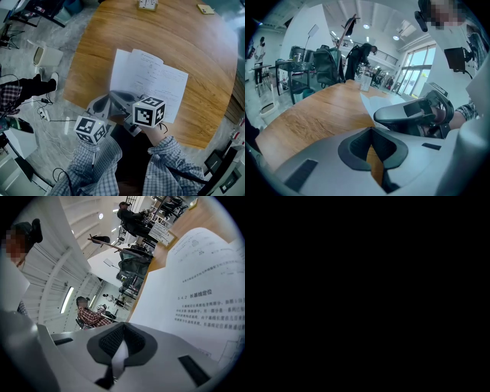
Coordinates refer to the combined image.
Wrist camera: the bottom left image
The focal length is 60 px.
Which one's nearer, the surface at (x=167, y=274) or the surface at (x=146, y=270)?
the surface at (x=167, y=274)
I'd like the distance from the camera to the surface at (x=115, y=261).
about 328 centimetres
The surface at (x=118, y=277) or the surface at (x=167, y=272), farther from camera?
the surface at (x=118, y=277)
At what distance from the camera does the surface at (x=82, y=271) appear?
about 239 centimetres
What's the depth of the surface at (x=75, y=297) in this frame?
about 270 centimetres
